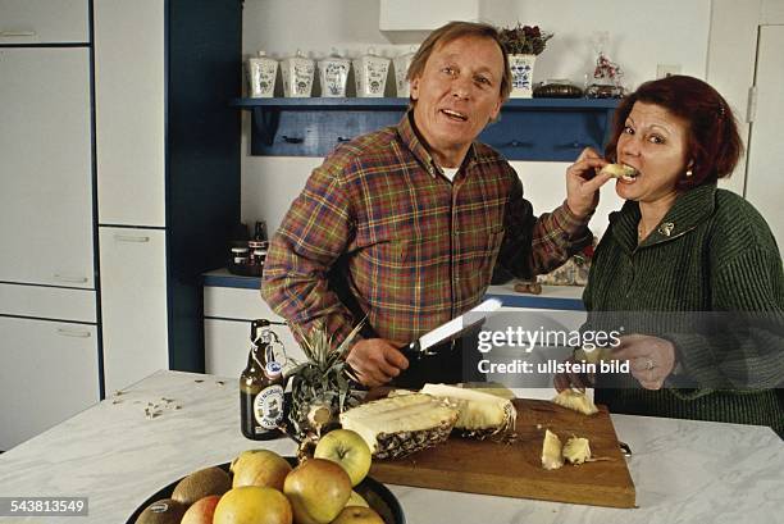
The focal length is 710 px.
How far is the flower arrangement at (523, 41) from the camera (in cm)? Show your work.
Edge pixels: (499, 34), (553, 36)
Physical span ≈ 20.6 cm
Span in the image = √((553 − 499)² + (36 − 34)²) = 54 px
Distance = focal length × physical span / span in the image = 710 × 20.6 / 54 = 270.9 cm
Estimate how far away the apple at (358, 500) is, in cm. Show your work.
Edge pixels: (345, 504), (368, 504)
Physical span ≈ 2.6 cm
Span in the image = 368 − 345 = 23 px
Distance = focal length × physical span / span in the image = 710 × 2.6 / 23 = 80.3 cm
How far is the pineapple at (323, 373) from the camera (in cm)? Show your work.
Edge pixels: (321, 327), (316, 439)
Physical span ≈ 17.8 cm
Span in the image = √((321 − 316)² + (439 − 327)²) = 112 px
Distance = focal length × physical span / span in the image = 710 × 17.8 / 112 = 112.8 cm
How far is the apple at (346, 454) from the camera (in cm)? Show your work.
Edge pixels: (319, 439), (368, 474)
Physical span ≈ 7.3 cm
Span in the image = √((368 − 319)² + (474 − 439)²) = 60 px
Distance = focal length × physical span / span in the image = 710 × 7.3 / 60 = 86.4 cm
